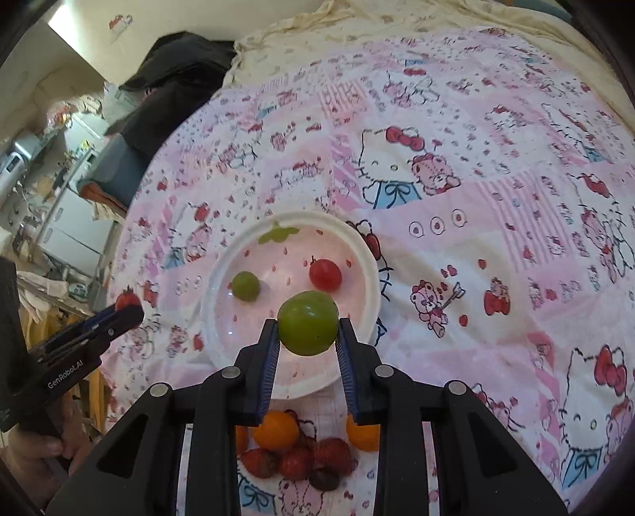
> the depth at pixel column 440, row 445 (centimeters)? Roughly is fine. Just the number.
5
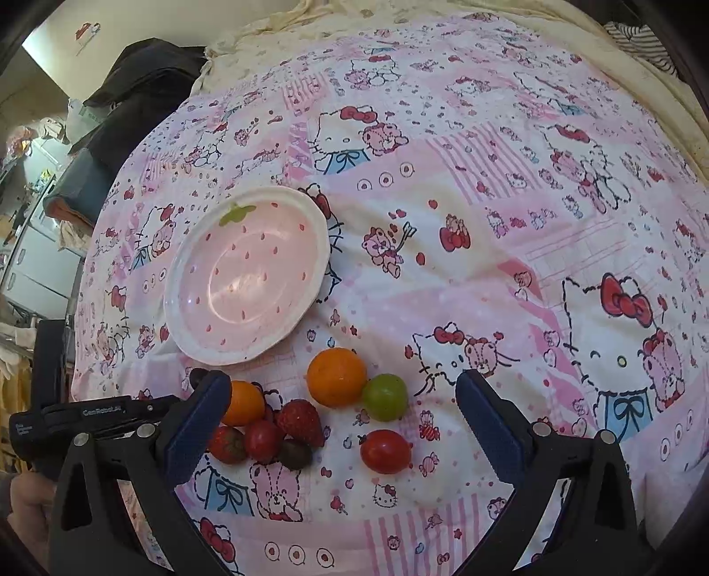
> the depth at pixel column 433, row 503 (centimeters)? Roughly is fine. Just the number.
13
